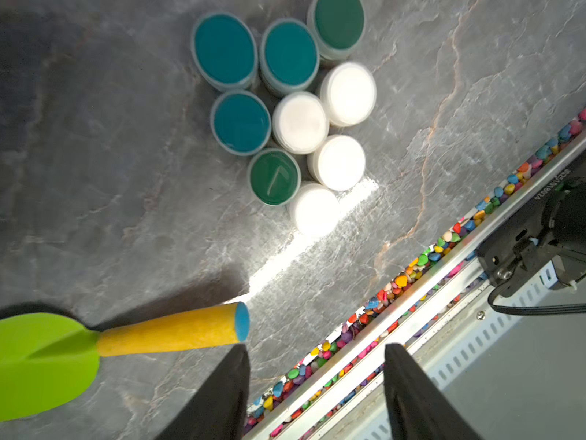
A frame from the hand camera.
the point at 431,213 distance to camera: 21.3 centimetres
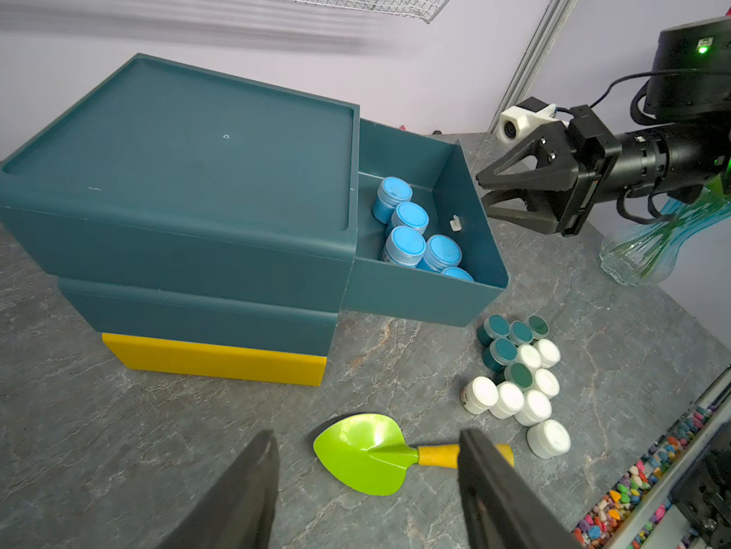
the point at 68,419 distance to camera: 29.1 centimetres
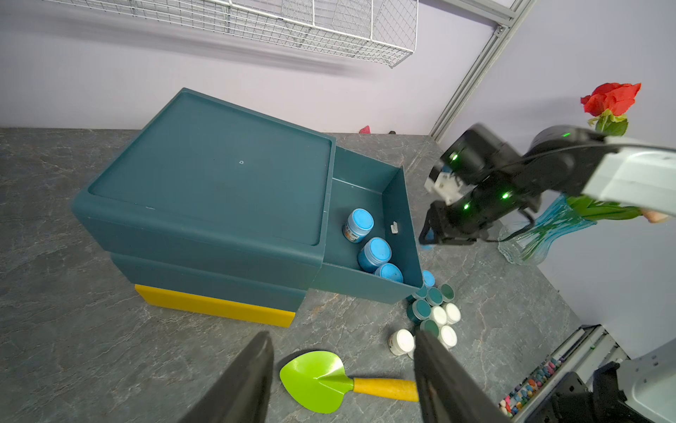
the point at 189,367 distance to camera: 31.6 centimetres
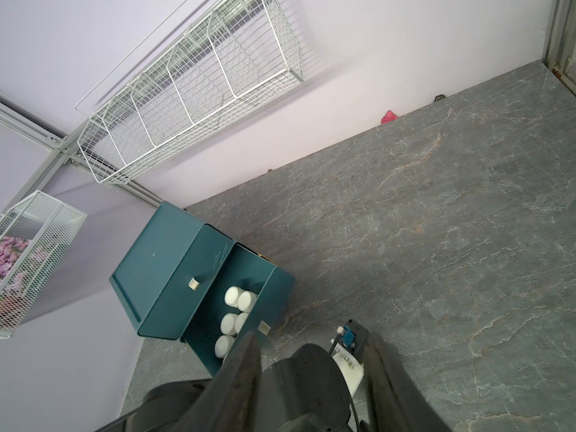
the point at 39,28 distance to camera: 53.1 centimetres
